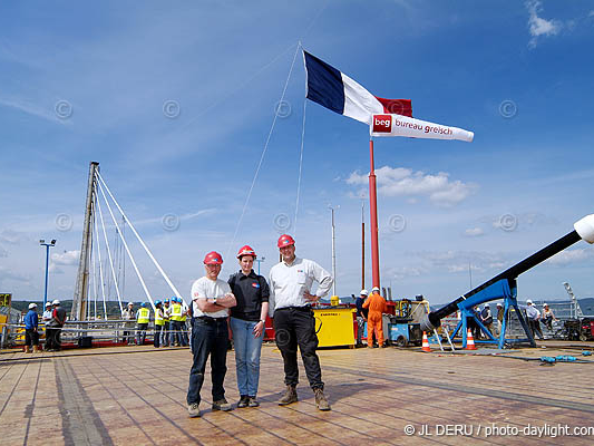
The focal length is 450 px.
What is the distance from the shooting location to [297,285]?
525cm

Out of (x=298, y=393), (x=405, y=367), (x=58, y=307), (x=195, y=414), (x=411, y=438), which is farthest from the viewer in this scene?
(x=58, y=307)

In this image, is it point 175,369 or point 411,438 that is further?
point 175,369

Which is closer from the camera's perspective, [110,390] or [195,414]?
[195,414]

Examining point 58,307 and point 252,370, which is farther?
point 58,307

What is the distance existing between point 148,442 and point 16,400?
3382mm

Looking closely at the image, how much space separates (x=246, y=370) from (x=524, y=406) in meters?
2.95

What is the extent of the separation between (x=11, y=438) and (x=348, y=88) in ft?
43.7

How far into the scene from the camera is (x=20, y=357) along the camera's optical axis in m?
13.2

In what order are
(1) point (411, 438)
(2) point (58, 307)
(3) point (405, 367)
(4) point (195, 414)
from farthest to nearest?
(2) point (58, 307)
(3) point (405, 367)
(4) point (195, 414)
(1) point (411, 438)

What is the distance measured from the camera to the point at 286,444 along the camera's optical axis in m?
3.59

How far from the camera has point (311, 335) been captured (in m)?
5.10

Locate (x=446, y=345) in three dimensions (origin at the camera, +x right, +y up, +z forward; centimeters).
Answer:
(467, -382, 1432)

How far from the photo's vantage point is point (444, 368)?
26.5 feet

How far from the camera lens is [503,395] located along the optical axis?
17.5 feet

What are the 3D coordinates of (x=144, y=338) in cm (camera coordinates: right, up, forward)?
(-666, -503, 1954)

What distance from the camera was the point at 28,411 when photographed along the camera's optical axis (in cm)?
518

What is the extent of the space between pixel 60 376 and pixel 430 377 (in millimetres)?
6795

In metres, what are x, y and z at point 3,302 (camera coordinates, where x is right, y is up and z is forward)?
(-11.85, -3.22, 17.94)

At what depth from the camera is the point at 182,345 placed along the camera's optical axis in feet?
55.2

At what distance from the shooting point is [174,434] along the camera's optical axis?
399 centimetres

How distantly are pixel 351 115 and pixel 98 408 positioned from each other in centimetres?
1225

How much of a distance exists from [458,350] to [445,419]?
26.4ft
